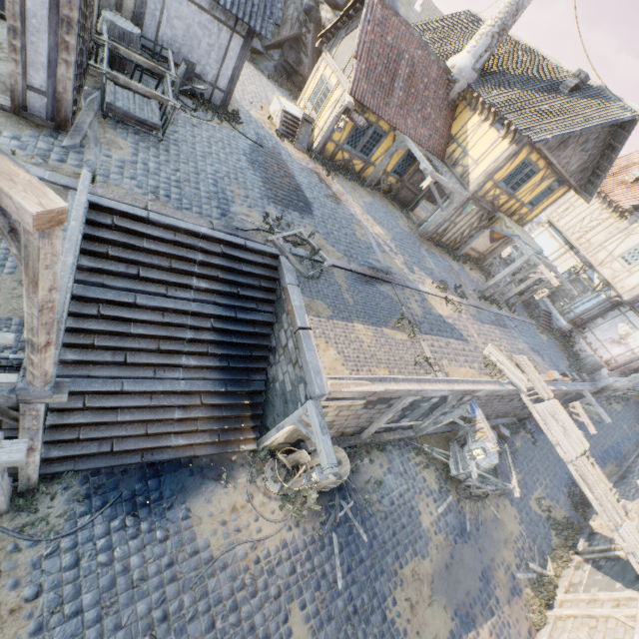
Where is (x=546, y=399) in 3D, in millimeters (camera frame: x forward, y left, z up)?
(13453, -9564, -3384)

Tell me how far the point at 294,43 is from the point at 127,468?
74.0 feet

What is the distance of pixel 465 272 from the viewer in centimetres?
1788

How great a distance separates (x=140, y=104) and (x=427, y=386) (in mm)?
11468

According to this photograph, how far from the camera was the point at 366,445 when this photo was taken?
11.0 meters

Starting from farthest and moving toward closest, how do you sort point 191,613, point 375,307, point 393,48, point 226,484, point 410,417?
point 393,48, point 410,417, point 375,307, point 226,484, point 191,613

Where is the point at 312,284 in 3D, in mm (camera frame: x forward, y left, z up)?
(8977, 210, 996)

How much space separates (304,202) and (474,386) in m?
8.73

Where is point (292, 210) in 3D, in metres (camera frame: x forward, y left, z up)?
(10.75, 0.92, 3.68)

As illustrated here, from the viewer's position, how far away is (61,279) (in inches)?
154

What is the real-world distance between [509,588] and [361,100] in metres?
18.9

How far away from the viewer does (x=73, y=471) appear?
20.6 feet

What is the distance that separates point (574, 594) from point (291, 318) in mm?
14197

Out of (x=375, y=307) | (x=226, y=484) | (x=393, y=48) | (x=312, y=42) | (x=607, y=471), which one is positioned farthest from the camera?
(x=607, y=471)

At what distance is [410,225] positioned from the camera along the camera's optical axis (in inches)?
678

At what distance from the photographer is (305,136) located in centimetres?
1465

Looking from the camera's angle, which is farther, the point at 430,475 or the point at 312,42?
the point at 312,42

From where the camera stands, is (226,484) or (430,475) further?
(430,475)

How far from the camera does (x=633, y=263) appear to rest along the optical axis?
1805 centimetres

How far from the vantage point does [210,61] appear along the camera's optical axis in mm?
10859

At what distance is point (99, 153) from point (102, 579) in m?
8.63

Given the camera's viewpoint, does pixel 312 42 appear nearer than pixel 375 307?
No

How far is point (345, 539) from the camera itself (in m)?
8.68
